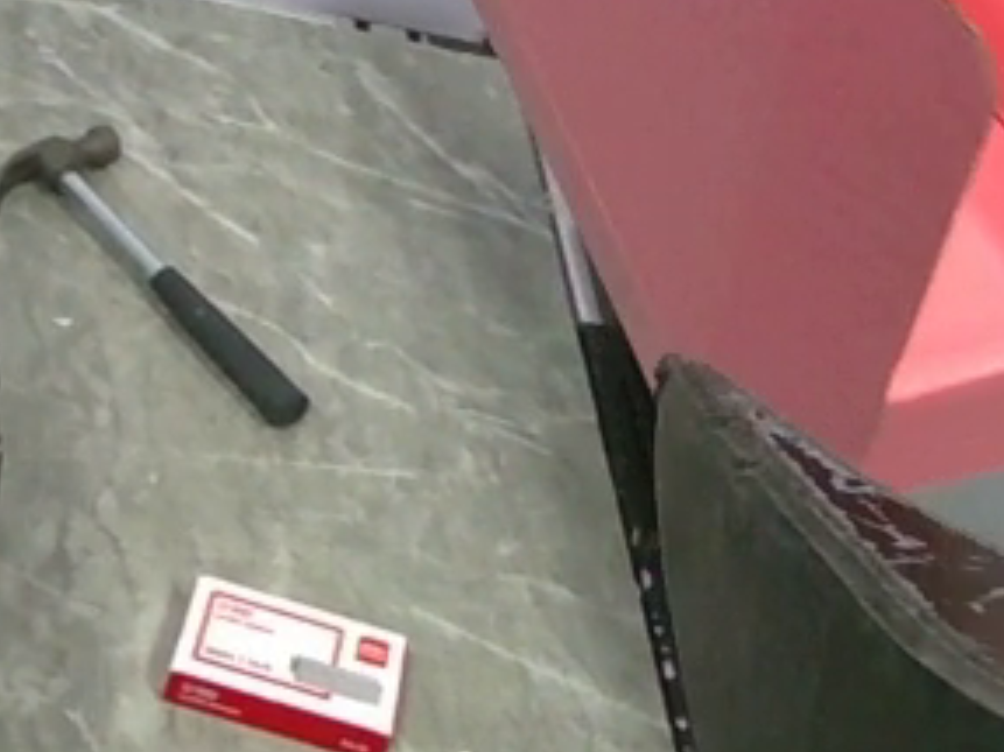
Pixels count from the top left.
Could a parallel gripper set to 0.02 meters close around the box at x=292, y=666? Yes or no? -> No
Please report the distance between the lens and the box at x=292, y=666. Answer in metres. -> Looking through the camera, the box at x=292, y=666 is about 0.455 meters away.
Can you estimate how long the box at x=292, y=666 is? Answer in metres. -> Lengthwise, the box at x=292, y=666 comes in at around 0.068 meters.
